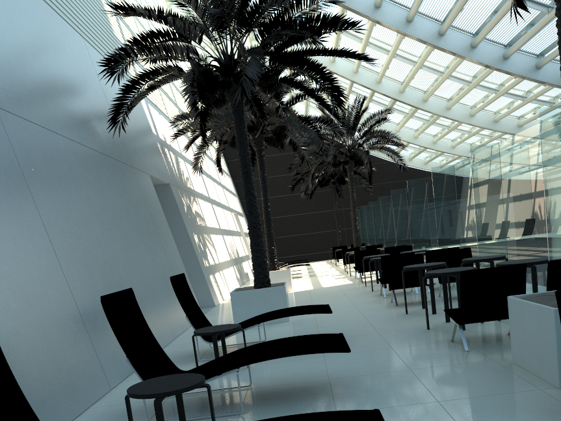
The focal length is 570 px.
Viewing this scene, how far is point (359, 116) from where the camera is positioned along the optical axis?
2291 cm

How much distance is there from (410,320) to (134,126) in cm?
774

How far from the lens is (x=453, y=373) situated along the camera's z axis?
5.11 m

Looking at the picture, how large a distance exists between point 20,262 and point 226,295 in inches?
454

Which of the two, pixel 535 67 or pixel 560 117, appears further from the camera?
pixel 535 67

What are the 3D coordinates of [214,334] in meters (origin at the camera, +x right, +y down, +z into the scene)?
(-0.75, 1.39, 6.27)

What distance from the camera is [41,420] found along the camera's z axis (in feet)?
15.2

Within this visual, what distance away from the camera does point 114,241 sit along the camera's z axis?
851cm

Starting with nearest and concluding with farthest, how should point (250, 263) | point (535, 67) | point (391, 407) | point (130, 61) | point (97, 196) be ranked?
point (391, 407)
point (97, 196)
point (130, 61)
point (535, 67)
point (250, 263)

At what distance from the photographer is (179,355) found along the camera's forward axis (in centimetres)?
791

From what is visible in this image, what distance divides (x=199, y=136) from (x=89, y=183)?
29.1 ft

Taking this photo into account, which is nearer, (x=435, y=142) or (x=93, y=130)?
(x=93, y=130)

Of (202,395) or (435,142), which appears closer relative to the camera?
(202,395)

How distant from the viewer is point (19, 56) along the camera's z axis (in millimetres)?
7750

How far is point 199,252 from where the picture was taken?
1510cm

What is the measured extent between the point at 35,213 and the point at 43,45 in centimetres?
370

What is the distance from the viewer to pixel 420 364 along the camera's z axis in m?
5.60

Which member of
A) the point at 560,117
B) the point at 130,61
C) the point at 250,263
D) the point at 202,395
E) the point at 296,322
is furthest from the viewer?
the point at 250,263

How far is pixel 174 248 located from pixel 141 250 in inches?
102

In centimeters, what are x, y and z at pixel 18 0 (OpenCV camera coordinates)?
(-363, -284, 865)

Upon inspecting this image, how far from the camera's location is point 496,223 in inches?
391

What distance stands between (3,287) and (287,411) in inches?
106

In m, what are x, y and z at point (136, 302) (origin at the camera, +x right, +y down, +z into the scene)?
(-1.43, 0.91, 5.59)
